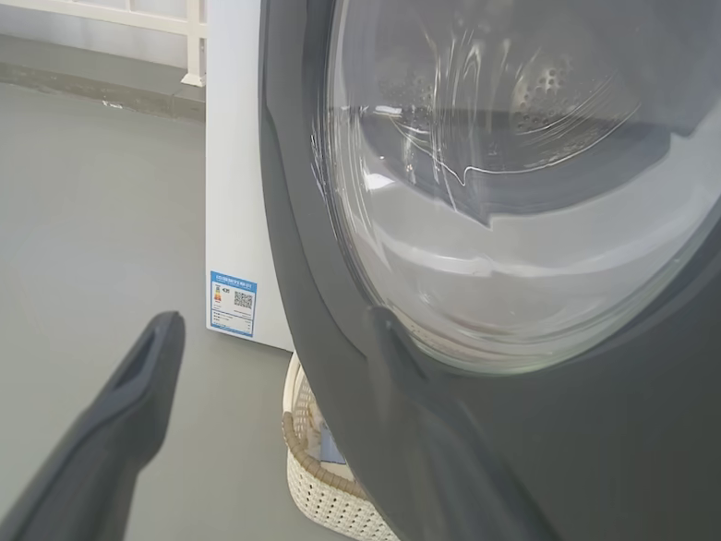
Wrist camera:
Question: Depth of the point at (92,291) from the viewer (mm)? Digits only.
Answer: 670

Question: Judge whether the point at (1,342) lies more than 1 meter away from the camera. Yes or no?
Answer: No

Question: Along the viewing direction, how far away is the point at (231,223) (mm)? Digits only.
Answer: 529

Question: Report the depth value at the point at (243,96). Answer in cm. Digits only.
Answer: 43.0

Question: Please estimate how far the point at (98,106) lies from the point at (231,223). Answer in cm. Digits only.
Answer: 97.0

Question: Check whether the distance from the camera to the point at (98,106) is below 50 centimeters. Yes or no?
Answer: No

